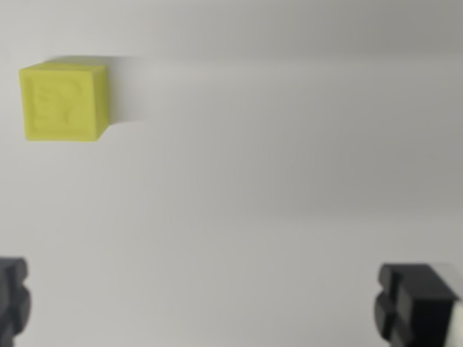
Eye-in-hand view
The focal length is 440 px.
Operator: Determine the physical width of the yellow cube at [64, 103].
Robot: 7.8 cm
Operator: Find the distance between the yellow cube at [64, 103] and the camera.
Robot: 33.9 cm
